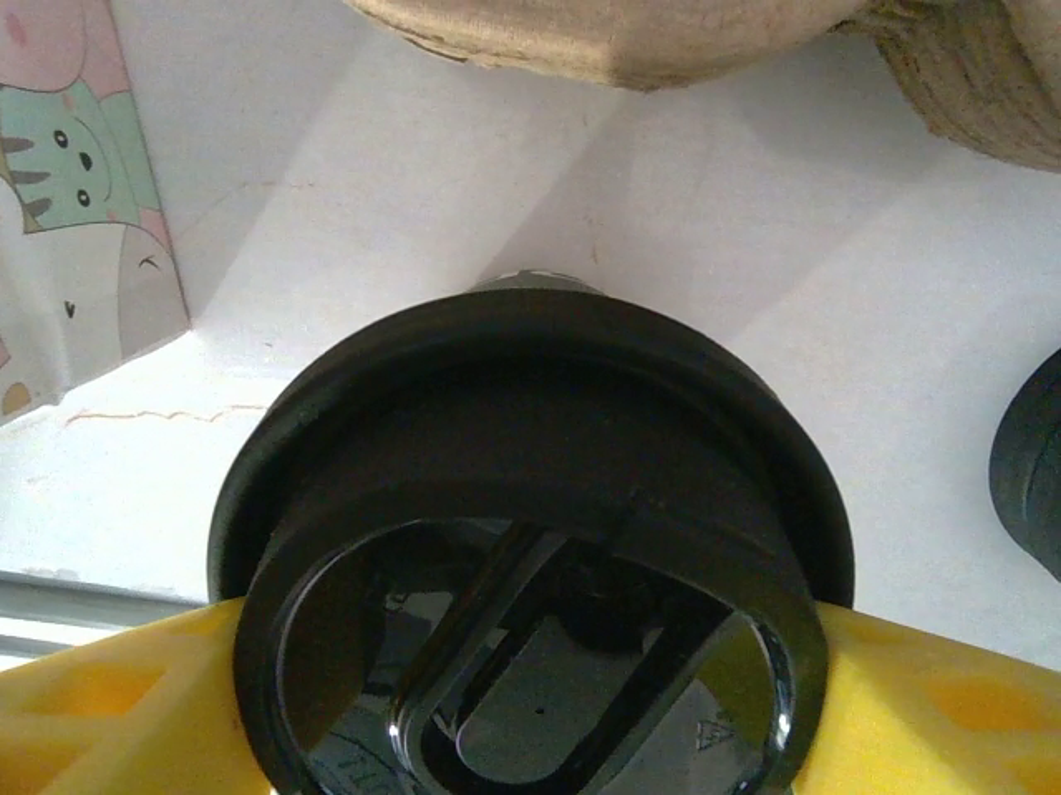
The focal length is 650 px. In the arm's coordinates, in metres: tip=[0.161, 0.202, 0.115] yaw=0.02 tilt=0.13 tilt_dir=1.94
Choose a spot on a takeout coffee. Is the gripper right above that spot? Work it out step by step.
Takeout coffee: at (531, 547)
Going straight down, the gripper lands at: (536, 630)
Gap right in the image ≈ -0.001 m
Gap up in the image ≈ 0.017 m
Image right, in the arm's axes = (cos(yaw), sin(yaw)) = (cos(0.02), sin(0.02)) = (1.000, 0.020)
Image up, in the arm's axes = (-sin(yaw), cos(yaw)) = (-0.020, 1.000)
Move = gap right × image right + gap up × image up = -0.001 × (1.000, 0.020) + 0.017 × (-0.020, 1.000) = (-0.001, 0.017) m
New position = tip + move = (0.161, 0.202) + (-0.001, 0.017) = (0.160, 0.219) m
Length of the move = √((-0.001)² + 0.017²) = 0.017 m
Lined up (within 0.02 m)? 0.017 < 0.02, so yes
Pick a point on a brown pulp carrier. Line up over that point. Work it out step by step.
Brown pulp carrier: at (614, 42)
Going straight down, the gripper lands at: (536, 630)
Gap right in the image ≈ 0.009 m
Gap up in the image ≈ 0.079 m
Image right, in the arm's axes = (cos(yaw), sin(yaw)) = (cos(0.02), sin(0.02)) = (1.000, 0.020)
Image up, in the arm's axes = (-sin(yaw), cos(yaw)) = (-0.020, 1.000)
Move = gap right × image right + gap up × image up = 0.009 × (1.000, 0.020) + 0.079 × (-0.020, 1.000) = (0.007, 0.079) m
New position = tip + move = (0.161, 0.202) + (0.007, 0.079) = (0.168, 0.281) m
Length of the move = √(0.007² + 0.079²) = 0.079 m
Already lined up (within 0.02 m)? 0.079 ≥ 0.02, so no
